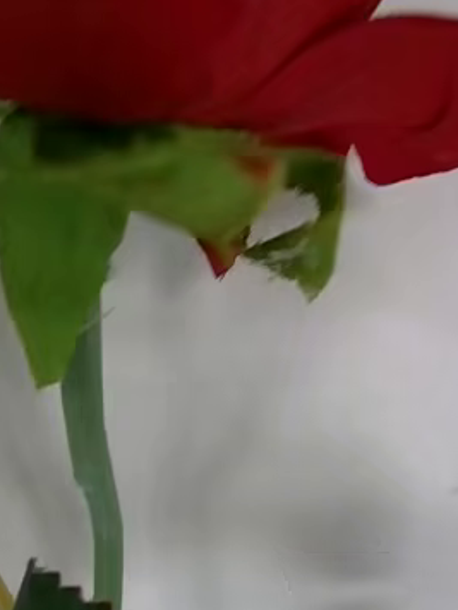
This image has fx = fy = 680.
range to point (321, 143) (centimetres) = 10.3
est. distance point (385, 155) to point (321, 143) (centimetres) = 1.0
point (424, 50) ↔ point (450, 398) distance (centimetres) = 5.5
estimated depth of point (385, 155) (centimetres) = 10.4
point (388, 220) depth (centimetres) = 10.7
